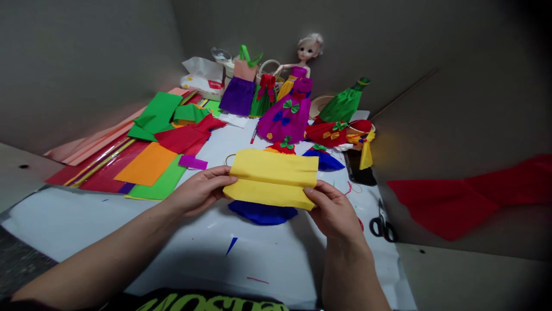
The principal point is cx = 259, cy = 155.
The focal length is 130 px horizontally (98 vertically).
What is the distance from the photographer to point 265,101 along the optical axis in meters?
0.475

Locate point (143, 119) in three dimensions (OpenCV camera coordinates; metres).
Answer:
(-0.298, -0.124, 0.344)

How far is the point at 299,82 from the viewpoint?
32.6 centimetres

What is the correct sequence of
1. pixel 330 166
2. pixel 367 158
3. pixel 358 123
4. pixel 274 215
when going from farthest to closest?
pixel 358 123 → pixel 367 158 → pixel 330 166 → pixel 274 215

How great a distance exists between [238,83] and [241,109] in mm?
107

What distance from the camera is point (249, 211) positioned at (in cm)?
26.3

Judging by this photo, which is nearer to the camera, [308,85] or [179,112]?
[308,85]

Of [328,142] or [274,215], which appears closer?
[274,215]

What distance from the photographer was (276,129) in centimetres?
40.6

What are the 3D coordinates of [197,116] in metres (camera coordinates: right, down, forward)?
(-0.199, -0.167, 0.434)

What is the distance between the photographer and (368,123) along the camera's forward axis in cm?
49.1

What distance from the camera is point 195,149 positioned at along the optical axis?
0.375 meters

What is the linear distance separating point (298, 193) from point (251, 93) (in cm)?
45.1

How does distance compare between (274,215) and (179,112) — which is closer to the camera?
(274,215)

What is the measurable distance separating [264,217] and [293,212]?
0.070m

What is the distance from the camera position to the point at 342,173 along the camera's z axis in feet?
1.401

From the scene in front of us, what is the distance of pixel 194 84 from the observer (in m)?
0.510

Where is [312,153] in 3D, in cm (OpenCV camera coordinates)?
(16.9, -1.0, 43.1)

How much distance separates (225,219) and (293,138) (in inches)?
13.59

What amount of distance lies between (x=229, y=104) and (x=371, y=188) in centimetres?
59.4

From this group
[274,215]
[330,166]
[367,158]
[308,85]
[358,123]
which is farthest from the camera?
[358,123]

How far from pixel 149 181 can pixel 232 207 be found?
0.658 ft

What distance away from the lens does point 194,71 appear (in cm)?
48.8
